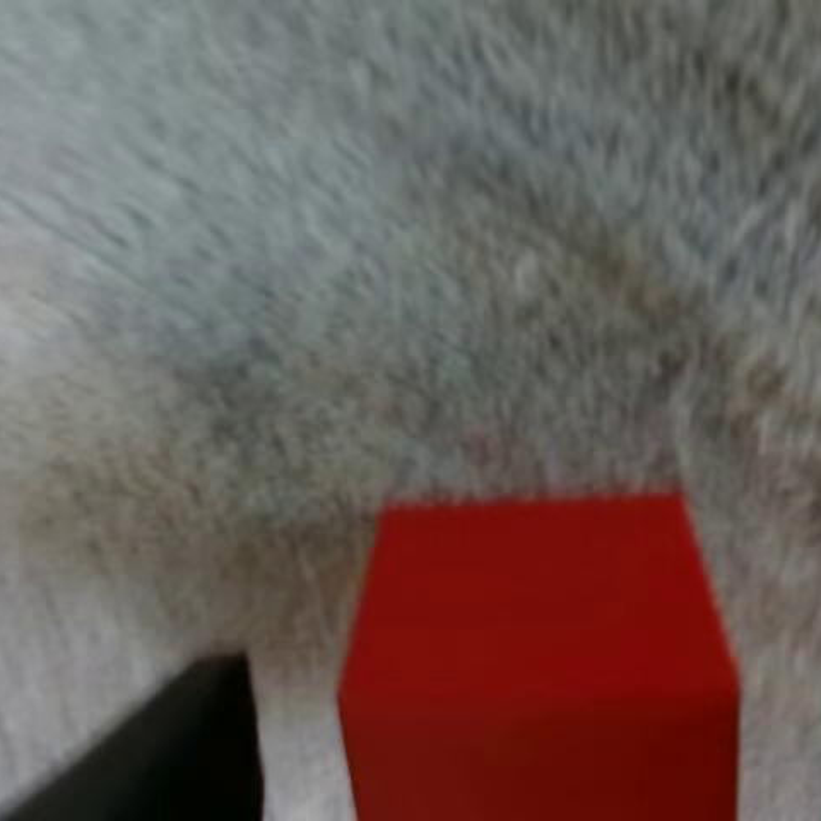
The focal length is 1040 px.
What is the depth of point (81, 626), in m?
0.141
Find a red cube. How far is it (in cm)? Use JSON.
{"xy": [536, 669], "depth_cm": 10.0}
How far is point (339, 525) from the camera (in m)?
0.134
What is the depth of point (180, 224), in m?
0.117
